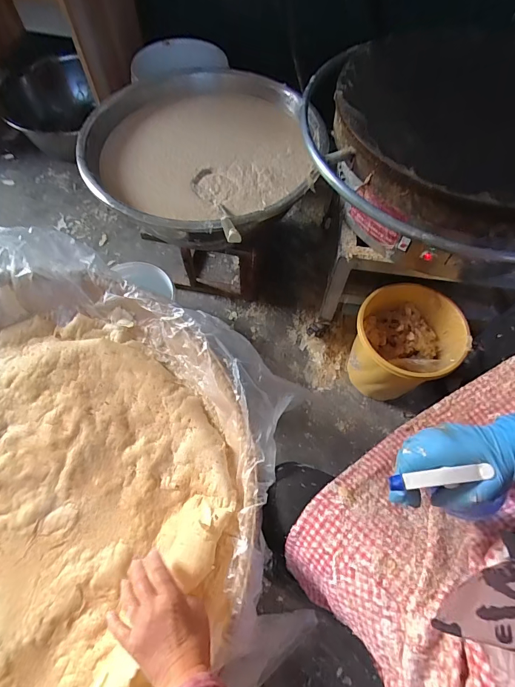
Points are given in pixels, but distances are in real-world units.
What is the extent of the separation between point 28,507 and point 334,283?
76.0cm

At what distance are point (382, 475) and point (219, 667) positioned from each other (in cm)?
30.9

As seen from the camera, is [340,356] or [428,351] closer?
[428,351]

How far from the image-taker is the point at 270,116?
105.5 cm

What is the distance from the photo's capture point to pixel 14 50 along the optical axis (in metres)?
1.42

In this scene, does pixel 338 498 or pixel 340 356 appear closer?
pixel 338 498

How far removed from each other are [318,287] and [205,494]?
0.80 m

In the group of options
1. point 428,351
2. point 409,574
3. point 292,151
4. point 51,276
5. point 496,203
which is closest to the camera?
point 409,574

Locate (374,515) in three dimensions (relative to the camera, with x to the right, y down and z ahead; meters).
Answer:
(0.150, 0.222, 0.468)

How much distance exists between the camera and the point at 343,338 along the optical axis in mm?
1134

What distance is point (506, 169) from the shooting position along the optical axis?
1494 mm

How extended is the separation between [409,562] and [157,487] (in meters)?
0.36

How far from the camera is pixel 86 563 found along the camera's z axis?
0.51m

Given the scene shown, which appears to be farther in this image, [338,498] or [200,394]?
[200,394]

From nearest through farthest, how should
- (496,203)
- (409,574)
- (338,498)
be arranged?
1. (409,574)
2. (338,498)
3. (496,203)

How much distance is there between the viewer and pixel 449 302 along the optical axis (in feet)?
2.82

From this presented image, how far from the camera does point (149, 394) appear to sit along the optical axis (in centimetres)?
60.4

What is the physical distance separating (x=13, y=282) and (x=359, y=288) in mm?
745

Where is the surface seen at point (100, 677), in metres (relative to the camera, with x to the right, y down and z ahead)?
(-0.185, 0.394, 0.429)

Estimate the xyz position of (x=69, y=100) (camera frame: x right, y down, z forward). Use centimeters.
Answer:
(-84.2, -109.0, 162.8)

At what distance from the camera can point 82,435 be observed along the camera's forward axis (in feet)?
1.90

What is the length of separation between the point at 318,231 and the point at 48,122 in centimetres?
125.0

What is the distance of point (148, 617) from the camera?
0.39m
